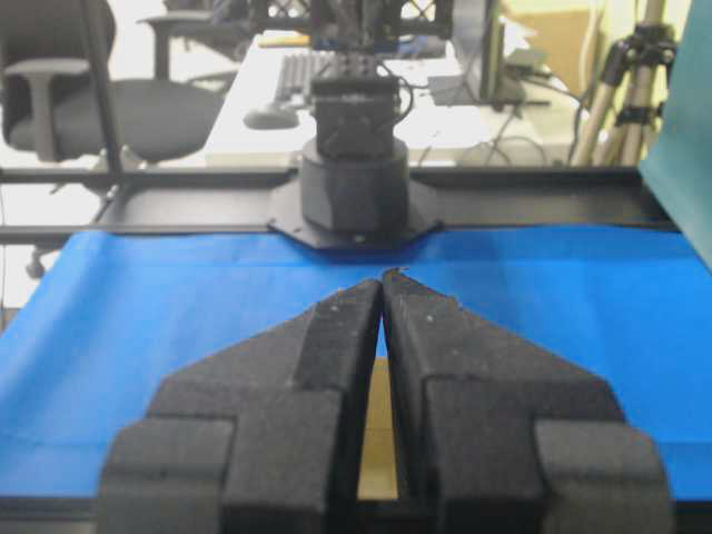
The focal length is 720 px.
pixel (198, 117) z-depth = 67.7 in
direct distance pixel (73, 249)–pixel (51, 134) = 38.9 in
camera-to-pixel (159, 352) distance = 23.9 in
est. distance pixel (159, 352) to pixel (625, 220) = 19.8 in
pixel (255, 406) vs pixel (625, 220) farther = Pixel (625, 220)
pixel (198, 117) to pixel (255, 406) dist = 67.6 in
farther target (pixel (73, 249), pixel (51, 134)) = Pixel (51, 134)
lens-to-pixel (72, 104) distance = 69.5 in
